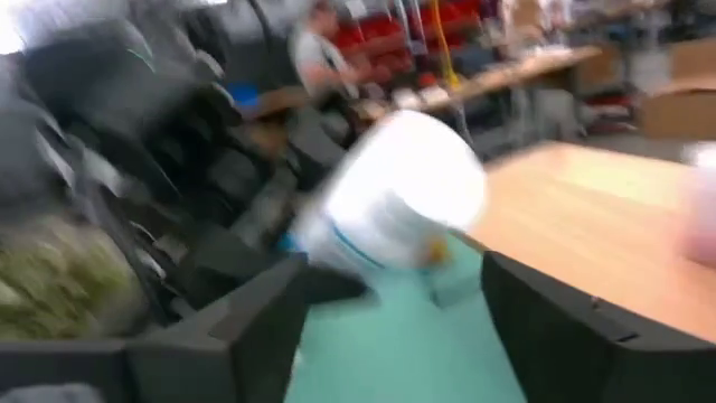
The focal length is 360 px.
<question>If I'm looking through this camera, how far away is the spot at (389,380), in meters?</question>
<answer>Approximately 0.363m.</answer>
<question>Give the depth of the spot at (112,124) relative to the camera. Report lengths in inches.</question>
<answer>Approximately 6.3in.</answer>
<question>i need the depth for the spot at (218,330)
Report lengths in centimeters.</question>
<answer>Approximately 6.0cm.</answer>
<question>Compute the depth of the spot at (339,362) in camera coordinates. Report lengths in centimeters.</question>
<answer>Approximately 40.2cm.</answer>
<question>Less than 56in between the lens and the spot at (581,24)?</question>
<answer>No.</answer>
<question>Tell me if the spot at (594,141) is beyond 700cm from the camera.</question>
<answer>No.</answer>
